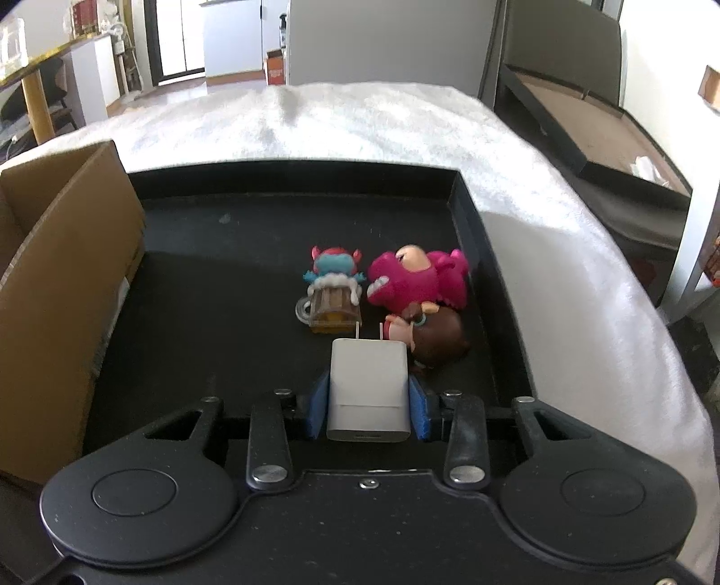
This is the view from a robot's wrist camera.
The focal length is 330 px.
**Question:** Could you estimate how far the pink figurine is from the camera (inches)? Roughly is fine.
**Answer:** Around 6 in

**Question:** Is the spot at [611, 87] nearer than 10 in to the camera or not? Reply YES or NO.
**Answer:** NO

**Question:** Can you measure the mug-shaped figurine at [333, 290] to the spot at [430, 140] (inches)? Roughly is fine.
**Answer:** Around 10 in

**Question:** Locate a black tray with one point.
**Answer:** [468, 212]

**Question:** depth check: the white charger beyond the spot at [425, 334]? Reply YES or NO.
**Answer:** NO

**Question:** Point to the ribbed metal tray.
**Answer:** No ribbed metal tray in this image

